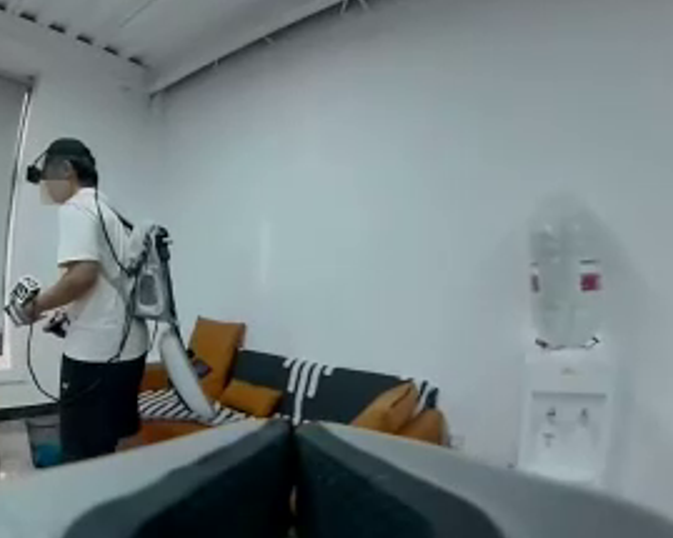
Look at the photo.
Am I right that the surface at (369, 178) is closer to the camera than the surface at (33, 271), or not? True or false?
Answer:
True.
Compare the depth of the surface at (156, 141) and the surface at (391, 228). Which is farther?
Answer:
The surface at (156, 141).
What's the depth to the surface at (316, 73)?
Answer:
Roughly 212 centimetres.
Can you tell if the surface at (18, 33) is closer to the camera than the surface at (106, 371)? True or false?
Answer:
False.
